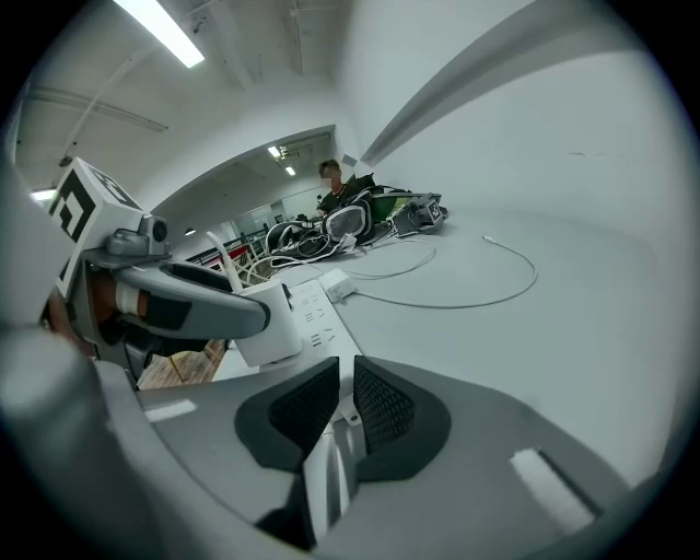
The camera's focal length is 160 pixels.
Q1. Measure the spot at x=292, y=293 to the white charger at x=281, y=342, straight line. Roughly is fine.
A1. ~15 centimeters.

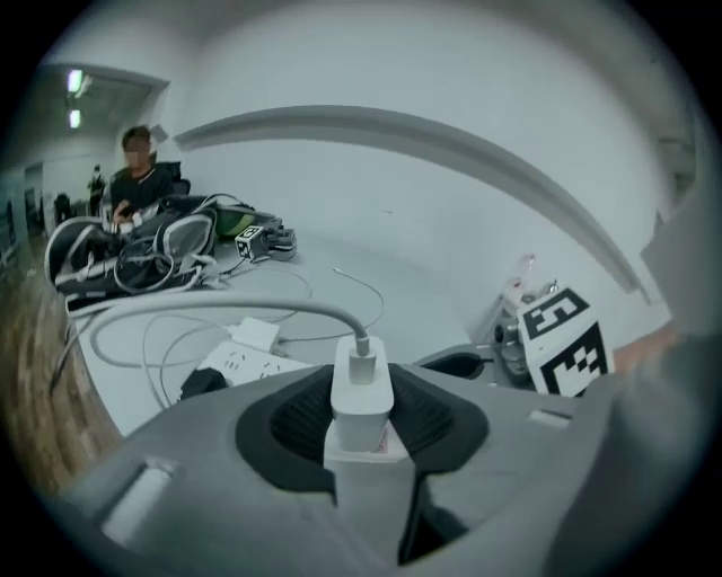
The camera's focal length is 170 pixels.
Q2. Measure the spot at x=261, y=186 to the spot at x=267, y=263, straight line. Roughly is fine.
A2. ~99 centimeters.

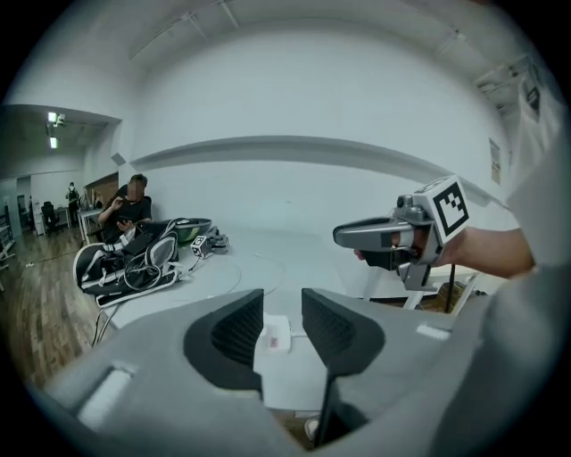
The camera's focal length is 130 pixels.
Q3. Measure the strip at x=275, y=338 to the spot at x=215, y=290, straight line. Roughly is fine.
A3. ~26 centimeters.

